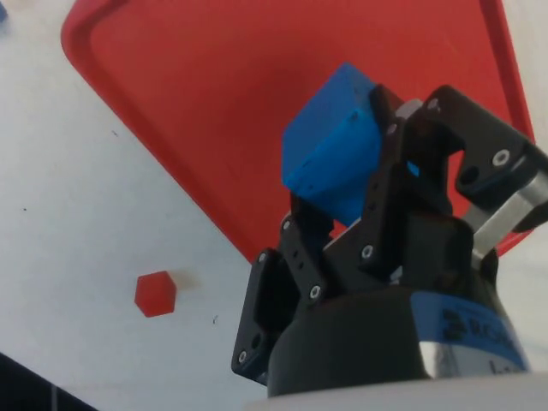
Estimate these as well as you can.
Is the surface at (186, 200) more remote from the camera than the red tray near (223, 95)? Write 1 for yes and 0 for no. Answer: 1
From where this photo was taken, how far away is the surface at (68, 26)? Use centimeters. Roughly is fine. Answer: 32 centimeters.
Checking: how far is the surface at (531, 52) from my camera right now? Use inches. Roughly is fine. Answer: 14 inches.
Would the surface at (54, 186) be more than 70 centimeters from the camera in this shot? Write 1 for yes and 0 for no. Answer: 0
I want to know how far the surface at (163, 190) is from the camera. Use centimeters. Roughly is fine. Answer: 43 centimeters.
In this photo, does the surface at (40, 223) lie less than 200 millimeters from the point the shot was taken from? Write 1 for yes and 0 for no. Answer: 0
